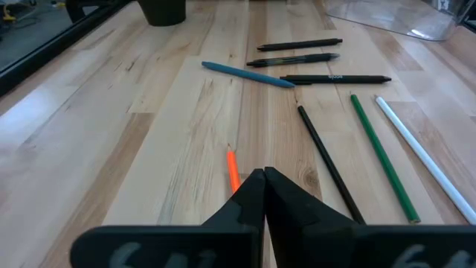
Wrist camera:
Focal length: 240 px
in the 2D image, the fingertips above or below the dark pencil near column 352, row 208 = above
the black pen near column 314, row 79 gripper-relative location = 0.088 m to the right; 0.017 m up; 0.230 m forward
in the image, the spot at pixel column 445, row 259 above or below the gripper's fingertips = below
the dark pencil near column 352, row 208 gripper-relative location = 0.078 m to the right; 0.062 m down; 0.062 m forward
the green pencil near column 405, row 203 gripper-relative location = 0.121 m to the right; 0.060 m down; 0.064 m forward
